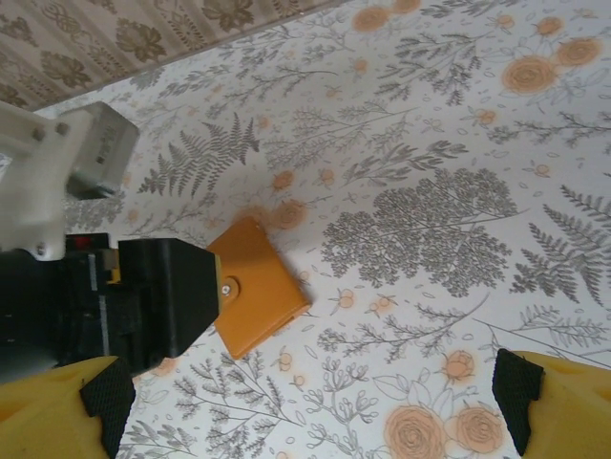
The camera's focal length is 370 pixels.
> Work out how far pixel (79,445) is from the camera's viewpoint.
7.5 centimeters
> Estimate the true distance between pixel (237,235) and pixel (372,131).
16.0 centimeters
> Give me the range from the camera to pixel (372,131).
35.2 centimeters
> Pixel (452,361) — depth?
25.7 centimeters
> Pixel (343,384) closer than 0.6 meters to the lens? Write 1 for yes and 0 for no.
1
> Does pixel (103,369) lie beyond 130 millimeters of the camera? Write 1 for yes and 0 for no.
0
